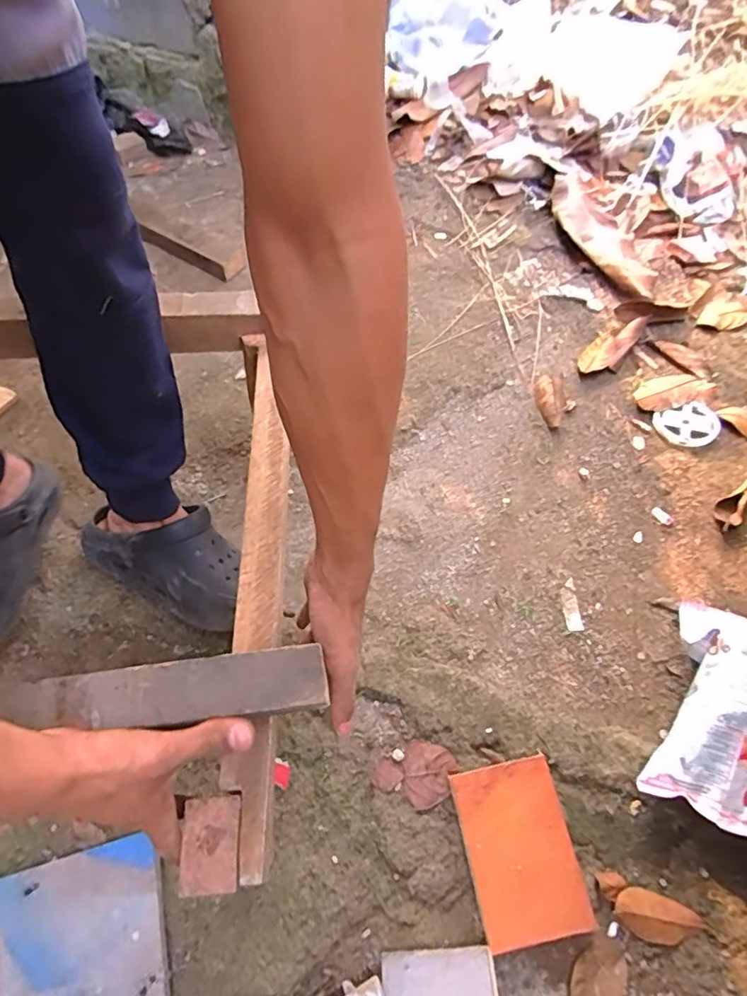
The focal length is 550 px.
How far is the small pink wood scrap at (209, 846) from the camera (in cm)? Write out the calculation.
Endpoints: (212, 796), (207, 896)
Actual size ≈ 7.2 cm
Size in the image = √((212 − 207)² + (896 − 796)²) = 100 px
Depth = focal length × actual size ÷ size in the image = 550 × 7.2 ÷ 100 = 39.6 cm
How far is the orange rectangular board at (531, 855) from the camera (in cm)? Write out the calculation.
Endpoints: (500, 763), (546, 943)
Actual size ≈ 20.1 cm
Size in the image = √((546 − 500)² + (943 − 763)²) = 186 px
Depth = focal length × actual size ÷ size in the image = 550 × 20.1 ÷ 186 = 59.4 cm
